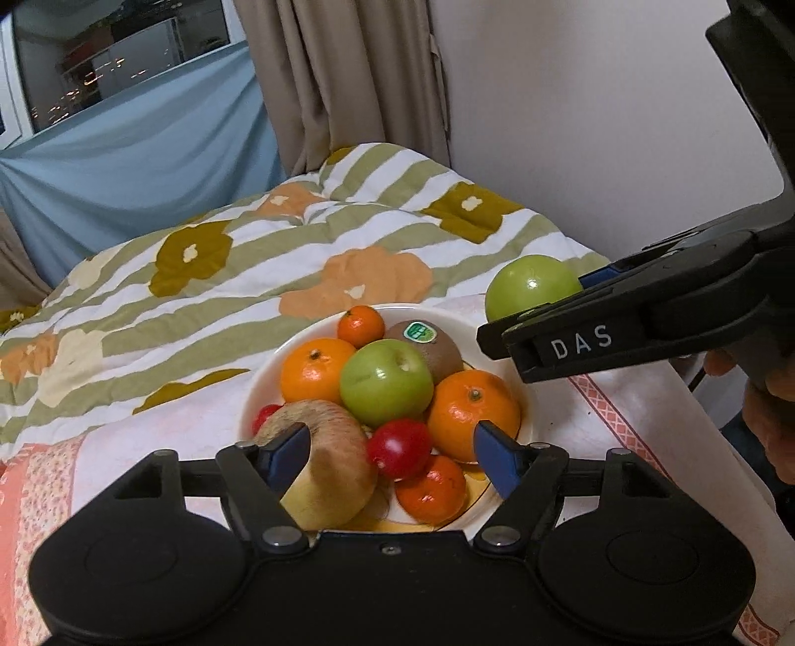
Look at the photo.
What is the distance between the green apple at <385, 382> and the orange floral cloth at <357, 277>, measured point to point? A rough figure will do. 20 in.
The bowl at <382, 514> and the small red tomato at <401, 445>: distance? A rough figure will do. 2 in.
What distance is the orange floral cloth at <357, 277> from the camera at? A rough figure will do. 27 in.
What's the z-distance of the green apple at <385, 382> from the camera? A rough figure will do. 8 in.
